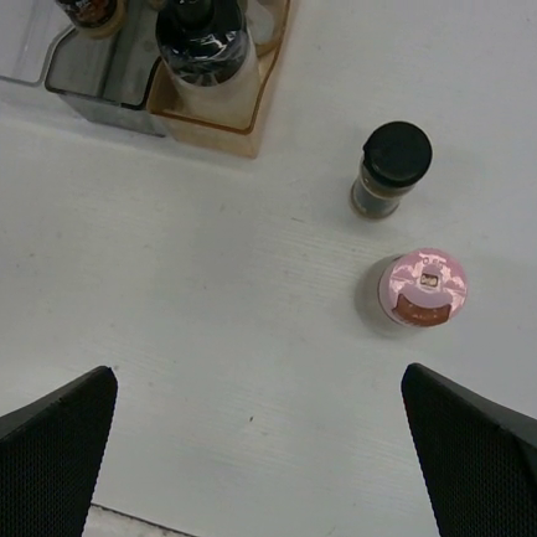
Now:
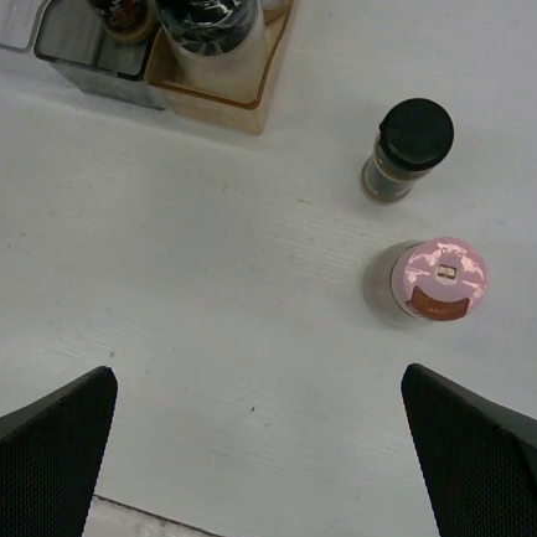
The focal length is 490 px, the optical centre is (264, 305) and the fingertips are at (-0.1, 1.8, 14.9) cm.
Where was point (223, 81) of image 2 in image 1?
[219, 109]
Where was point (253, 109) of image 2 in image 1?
[247, 134]
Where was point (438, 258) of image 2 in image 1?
[420, 268]
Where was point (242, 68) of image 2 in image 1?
[236, 97]
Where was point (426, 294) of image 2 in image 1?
[410, 301]
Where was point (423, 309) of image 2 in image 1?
[408, 315]
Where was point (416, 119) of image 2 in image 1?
[396, 140]
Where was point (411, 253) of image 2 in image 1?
[395, 264]
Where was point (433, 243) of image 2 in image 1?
[415, 254]
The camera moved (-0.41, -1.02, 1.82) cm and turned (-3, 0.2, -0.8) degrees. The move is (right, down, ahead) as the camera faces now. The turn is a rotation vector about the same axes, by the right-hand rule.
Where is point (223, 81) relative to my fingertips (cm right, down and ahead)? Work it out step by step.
Same point in image 1: (219, 109)
Lens distortion: small
Corrected for the turn = (219, 109) rotated by (3, -0.2, 0.8) degrees = (219, 78)
Shift in x = 219 - 223 = -4 px, too small to triangulate
Depth by eye ~ 31.7 cm
Right of the camera = (x - centre x) * depth / focal length = (223 - 264) * 31.7 / 490 = -2.7 cm
Down from the camera = (y - centre y) * depth / focal length = (81 - 305) * 31.7 / 490 = -14.5 cm
Offset = (right, down, depth) - fingertips = (-2.7, -14.5, 31.7) - (-0.1, 1.8, 14.9) = (-2.6, -16.3, 16.8) cm
Between the fingers? no
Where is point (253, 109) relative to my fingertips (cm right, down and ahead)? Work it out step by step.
Same point in image 1: (247, 134)
Lens distortion: small
Corrected for the turn = (247, 134) rotated by (3, -0.2, 0.8) degrees = (248, 104)
Shift in x = 248 - 253 = -5 px, too small to triangulate
Depth by eye ~ 32.0 cm
Right of the camera = (x - centre x) * depth / focal length = (253 - 264) * 32.0 / 490 = -0.7 cm
Down from the camera = (y - centre y) * depth / focal length = (109 - 305) * 32.0 / 490 = -12.8 cm
Offset = (right, down, depth) - fingertips = (-0.7, -12.8, 32.0) - (-0.1, 1.8, 14.9) = (-0.6, -14.6, 17.1) cm
Between the fingers? no
